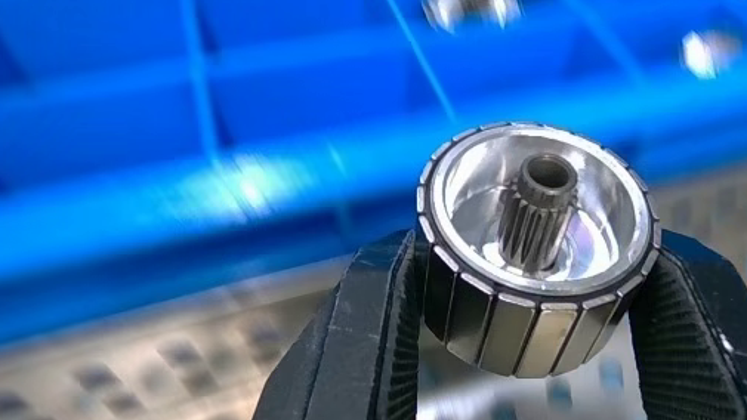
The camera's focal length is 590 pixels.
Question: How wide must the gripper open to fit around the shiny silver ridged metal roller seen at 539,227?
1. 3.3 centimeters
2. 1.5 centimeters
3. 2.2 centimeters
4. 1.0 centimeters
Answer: 1. 3.3 centimeters

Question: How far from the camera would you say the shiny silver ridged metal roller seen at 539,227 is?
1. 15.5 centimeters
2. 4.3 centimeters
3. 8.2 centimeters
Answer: 3. 8.2 centimeters

